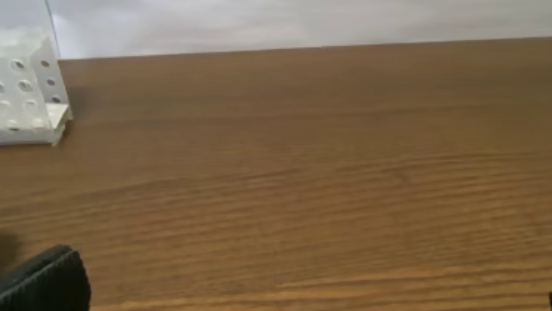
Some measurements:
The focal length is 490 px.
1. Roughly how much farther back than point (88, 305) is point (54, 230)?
approximately 26.6 cm
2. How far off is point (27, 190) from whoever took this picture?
approximately 41.1 cm
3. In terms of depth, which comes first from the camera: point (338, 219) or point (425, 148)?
point (338, 219)
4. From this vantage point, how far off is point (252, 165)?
approximately 42.8 cm
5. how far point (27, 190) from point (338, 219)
approximately 25.2 cm
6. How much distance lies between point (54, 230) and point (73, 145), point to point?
approximately 11.4 cm
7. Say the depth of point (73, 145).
approximately 46.4 cm
